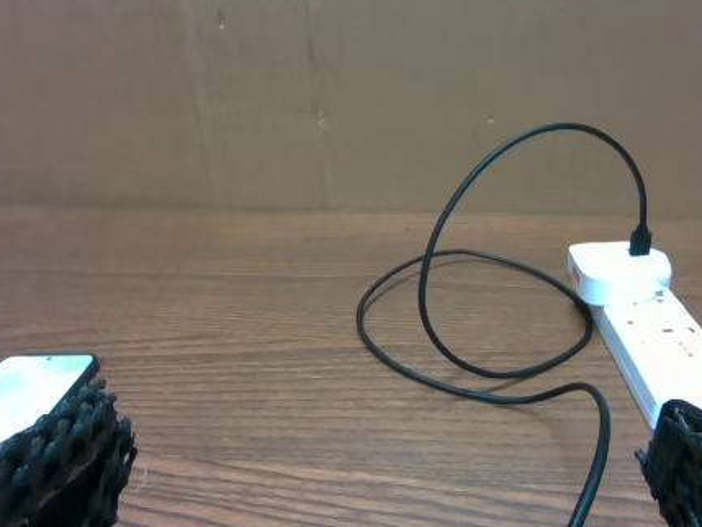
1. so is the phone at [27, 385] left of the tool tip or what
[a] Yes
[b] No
[a] Yes
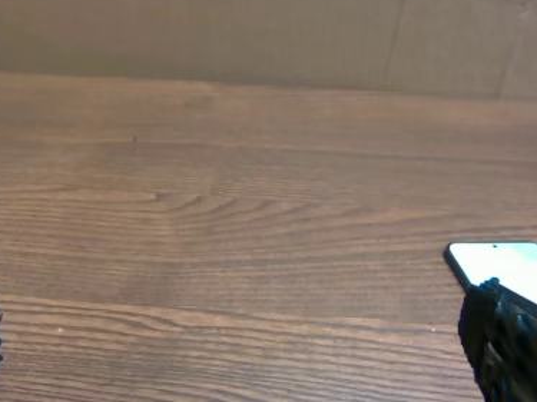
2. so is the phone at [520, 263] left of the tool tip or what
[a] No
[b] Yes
[a] No
